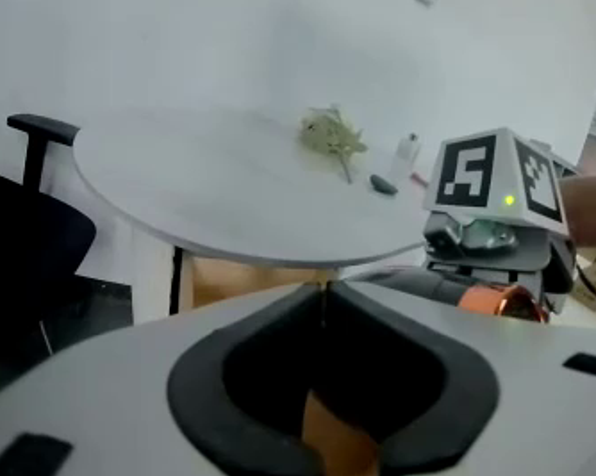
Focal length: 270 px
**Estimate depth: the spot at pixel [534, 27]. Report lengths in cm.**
72 cm

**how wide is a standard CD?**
12 cm across

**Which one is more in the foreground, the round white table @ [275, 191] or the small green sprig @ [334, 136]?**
the round white table

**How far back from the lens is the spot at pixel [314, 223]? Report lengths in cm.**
28 cm

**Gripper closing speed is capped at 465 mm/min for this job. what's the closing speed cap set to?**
The closing speed is capped at 465 mm/min.

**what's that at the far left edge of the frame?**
It's a black chair with an armrest.

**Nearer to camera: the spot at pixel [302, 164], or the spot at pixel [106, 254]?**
the spot at pixel [302, 164]

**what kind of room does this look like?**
plain indoor room, white walls

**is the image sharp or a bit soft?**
a bit soft and hazy

